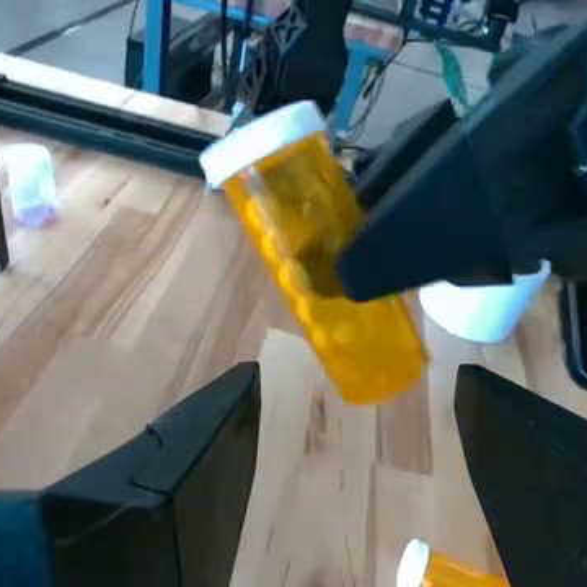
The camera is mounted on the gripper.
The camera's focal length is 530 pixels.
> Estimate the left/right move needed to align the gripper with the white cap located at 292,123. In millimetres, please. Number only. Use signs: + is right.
-16
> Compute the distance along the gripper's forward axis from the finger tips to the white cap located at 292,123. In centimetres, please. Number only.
2.7
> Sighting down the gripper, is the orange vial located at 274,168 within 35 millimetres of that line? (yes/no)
No.
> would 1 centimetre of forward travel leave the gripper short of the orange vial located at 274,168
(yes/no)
Yes.
